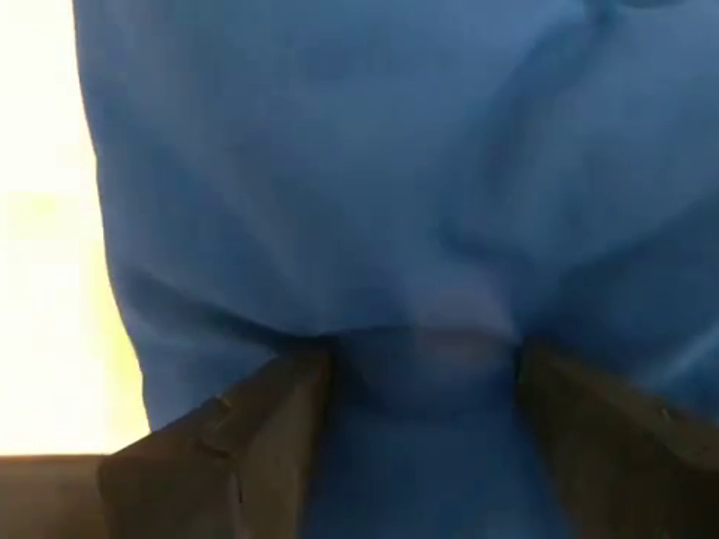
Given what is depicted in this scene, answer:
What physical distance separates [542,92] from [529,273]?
3.3 centimetres

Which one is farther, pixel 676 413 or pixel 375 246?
pixel 375 246

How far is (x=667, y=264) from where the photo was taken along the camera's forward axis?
0.296 ft

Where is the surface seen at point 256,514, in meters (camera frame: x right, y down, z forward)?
(-0.013, 0.032, 0.063)

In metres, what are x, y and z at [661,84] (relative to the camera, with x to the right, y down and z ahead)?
(0.055, -0.033, 0.085)

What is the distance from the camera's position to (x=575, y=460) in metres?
0.080

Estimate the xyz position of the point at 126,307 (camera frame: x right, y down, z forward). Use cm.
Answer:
(-4.3, 0.7, 9.1)

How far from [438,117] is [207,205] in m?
0.043

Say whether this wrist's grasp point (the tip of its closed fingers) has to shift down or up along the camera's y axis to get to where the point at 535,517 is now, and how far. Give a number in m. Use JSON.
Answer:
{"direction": "down", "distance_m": 0.035}

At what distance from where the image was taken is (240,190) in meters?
0.086

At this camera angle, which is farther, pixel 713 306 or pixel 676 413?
pixel 713 306

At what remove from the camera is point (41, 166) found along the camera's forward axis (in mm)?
84

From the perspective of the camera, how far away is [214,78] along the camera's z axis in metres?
0.081

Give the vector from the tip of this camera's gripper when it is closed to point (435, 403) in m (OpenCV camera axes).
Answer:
(-0.001, 0.007, -0.010)

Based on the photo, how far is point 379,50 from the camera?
0.266ft

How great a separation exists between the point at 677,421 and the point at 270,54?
8.3 centimetres

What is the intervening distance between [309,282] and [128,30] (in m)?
0.050

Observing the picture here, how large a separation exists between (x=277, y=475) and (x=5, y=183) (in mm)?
66

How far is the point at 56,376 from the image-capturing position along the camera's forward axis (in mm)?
92

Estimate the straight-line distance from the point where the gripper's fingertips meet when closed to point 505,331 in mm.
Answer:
20

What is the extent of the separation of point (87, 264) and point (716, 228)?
0.384 ft

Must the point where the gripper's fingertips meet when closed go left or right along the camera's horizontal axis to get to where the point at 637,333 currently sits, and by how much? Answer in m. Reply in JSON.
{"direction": "right", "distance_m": 0.039}

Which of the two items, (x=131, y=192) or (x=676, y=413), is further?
(x=131, y=192)

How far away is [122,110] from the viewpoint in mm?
84

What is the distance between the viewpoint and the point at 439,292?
9.0cm
